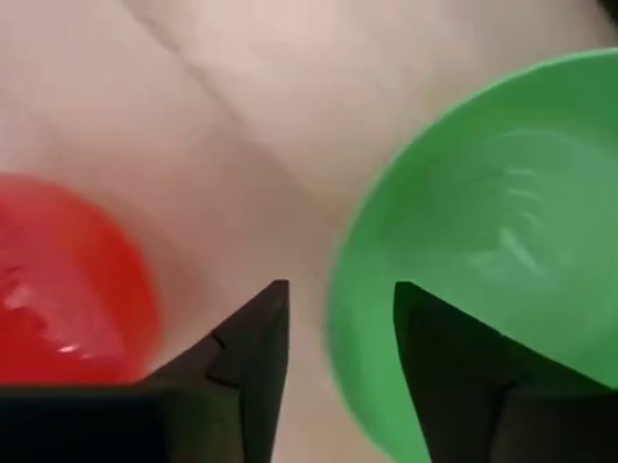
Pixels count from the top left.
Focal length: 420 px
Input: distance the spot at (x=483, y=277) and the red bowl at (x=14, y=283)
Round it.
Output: about 16 centimetres
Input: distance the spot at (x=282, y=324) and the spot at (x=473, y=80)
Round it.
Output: about 9 centimetres
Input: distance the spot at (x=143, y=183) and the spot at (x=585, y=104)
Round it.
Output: about 13 centimetres
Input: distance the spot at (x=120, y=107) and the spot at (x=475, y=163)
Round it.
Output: about 11 centimetres
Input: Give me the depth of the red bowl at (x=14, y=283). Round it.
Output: about 15 centimetres
